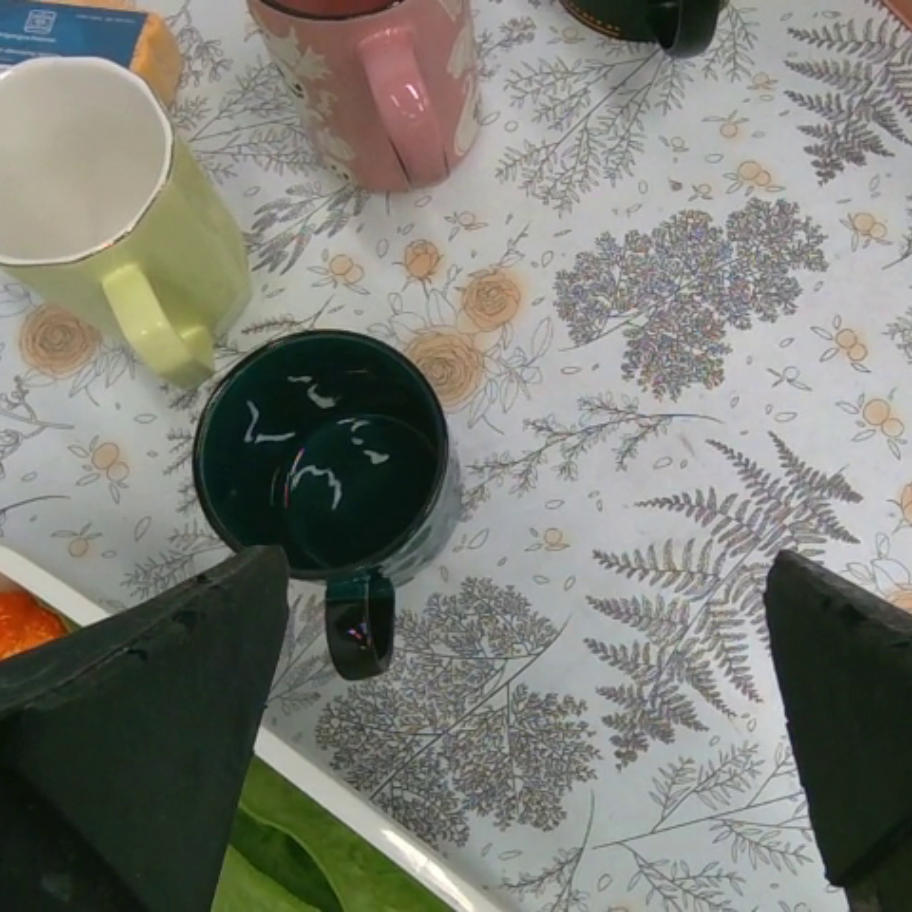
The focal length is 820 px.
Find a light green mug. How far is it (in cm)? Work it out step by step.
Position in the image: (73, 190)
Opposite edges: (46, 298), (166, 116)
Size in the image = sqrt((166 - 46)^2 + (298 - 116)^2) = 218 px
True size: about 7.7 cm
Depth = focal length * true size / size in the image = 820 * 7.7 / 218 = 29.0 cm
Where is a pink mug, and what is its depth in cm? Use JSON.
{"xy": [379, 67], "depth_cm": 28.4}
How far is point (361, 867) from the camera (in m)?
0.272
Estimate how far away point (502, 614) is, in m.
0.350
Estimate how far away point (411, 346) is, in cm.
37.9
